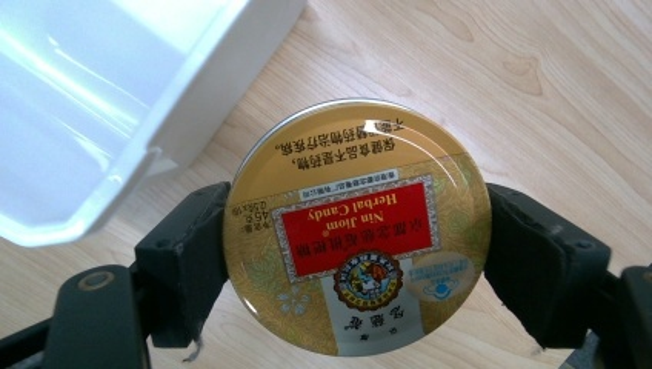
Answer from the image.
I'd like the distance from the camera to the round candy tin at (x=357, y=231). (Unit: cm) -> 8.1
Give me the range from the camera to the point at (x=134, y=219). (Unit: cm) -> 23.8
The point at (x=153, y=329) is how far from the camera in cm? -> 7.0
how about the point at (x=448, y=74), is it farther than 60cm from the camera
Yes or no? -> no
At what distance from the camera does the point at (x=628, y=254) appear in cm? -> 27.1
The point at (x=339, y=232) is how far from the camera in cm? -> 8.1
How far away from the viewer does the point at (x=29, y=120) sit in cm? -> 22.2
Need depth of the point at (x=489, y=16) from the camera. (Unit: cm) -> 23.6
